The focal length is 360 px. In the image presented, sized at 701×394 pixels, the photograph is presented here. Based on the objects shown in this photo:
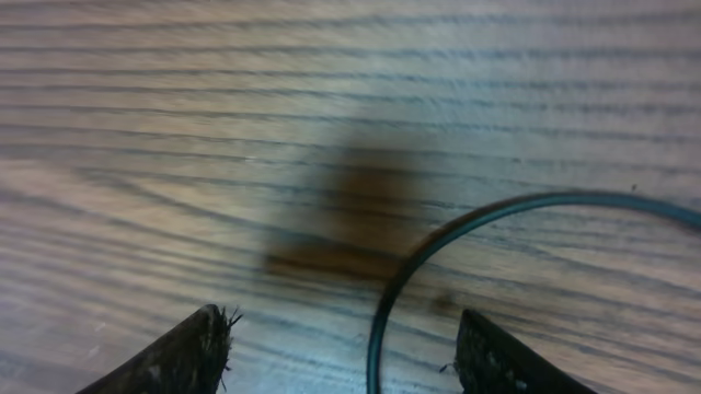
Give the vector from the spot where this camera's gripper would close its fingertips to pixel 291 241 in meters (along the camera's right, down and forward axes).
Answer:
(-0.018, -0.020, 0.023)

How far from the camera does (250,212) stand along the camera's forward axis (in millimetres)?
119

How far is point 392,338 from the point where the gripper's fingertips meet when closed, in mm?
29

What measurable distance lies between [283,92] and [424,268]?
0.073 metres

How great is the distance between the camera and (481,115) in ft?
0.361

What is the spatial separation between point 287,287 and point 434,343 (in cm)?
5.1

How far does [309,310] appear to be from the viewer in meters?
0.119

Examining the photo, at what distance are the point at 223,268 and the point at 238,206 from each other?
0.022 meters

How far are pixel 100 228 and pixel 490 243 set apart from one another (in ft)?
0.437

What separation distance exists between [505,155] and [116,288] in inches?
5.50

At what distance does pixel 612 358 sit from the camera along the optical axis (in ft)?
0.360

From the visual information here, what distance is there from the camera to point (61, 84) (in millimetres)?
124

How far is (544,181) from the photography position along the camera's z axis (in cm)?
10.9

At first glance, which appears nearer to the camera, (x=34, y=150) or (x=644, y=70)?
(x=644, y=70)

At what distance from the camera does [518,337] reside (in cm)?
11.2

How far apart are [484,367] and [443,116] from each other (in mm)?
71

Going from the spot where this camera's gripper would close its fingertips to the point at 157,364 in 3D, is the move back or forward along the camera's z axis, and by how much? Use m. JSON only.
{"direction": "back", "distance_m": 0.033}

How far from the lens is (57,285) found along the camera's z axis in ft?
0.419

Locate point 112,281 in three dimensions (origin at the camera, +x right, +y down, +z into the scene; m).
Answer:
(-0.084, 0.031, 0.125)

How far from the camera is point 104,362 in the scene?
12.7 cm

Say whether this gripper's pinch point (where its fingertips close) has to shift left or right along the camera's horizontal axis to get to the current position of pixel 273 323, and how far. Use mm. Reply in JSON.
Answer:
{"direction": "left", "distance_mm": 25}

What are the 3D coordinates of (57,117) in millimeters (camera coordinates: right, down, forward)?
(-103, -28, 125)

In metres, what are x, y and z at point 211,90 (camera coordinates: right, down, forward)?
(-0.045, -0.035, 0.118)
